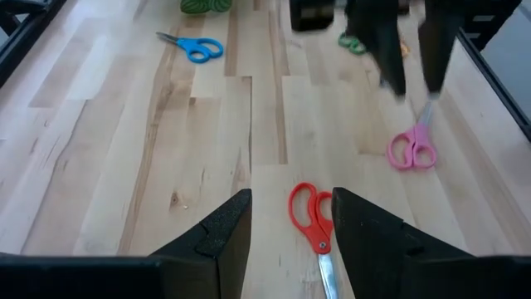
Query: If I tell you to grab whichever is farther right in the image, which do you take, the pink scissors at pixel (419, 145) or the red scissors at pixel (318, 231)?
Result: the pink scissors
Query: Turn the photo upside down with a half-turn. Is the red scissors at pixel (318, 231) then to the left or right of the blue scissors at pixel (191, 45)?
Result: left
Query: If this photo were flipped horizontally, left to right, would the blue scissors at pixel (191, 45) be on the left or right side of the pink scissors at pixel (419, 145)?
Result: right
Query: If the photo is rotated 90 degrees clockwise, which ends up farther left: the blue scissors at pixel (191, 45) or the red scissors at pixel (318, 231)?
Result: the red scissors
